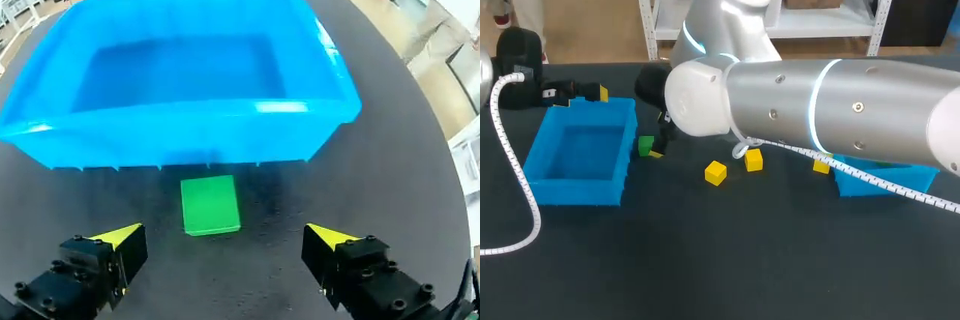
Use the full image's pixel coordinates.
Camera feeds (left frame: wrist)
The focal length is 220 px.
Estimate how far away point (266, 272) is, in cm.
12.0
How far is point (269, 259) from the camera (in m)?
0.12
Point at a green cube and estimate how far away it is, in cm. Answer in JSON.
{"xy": [210, 205], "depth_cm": 11.5}
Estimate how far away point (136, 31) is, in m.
0.20
